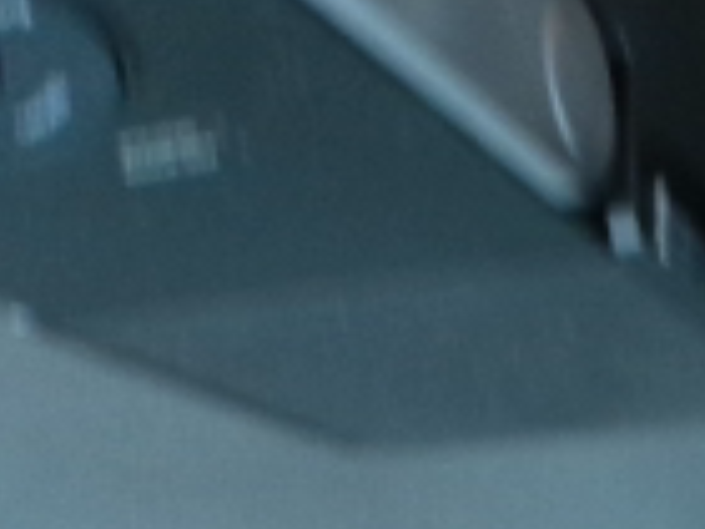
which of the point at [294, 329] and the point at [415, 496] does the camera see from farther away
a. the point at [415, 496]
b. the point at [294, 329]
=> a.
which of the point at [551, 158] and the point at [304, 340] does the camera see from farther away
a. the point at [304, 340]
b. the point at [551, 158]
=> a.
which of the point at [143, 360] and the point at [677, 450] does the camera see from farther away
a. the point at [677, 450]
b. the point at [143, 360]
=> a.
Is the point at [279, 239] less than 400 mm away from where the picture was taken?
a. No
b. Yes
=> b.
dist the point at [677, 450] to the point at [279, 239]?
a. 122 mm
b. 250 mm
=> b.
